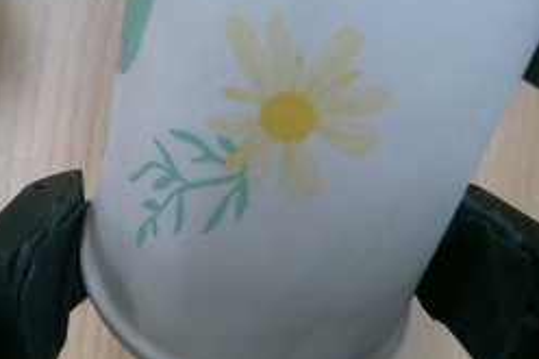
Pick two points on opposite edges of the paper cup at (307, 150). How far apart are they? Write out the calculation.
True span ≈ 4.7 cm
Opposite edges: (111, 115), (468, 179)
Apparent span = √((468 − 111)² + (179 − 115)²) = 363 px
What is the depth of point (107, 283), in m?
0.07
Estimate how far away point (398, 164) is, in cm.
5.3
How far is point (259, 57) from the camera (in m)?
0.05
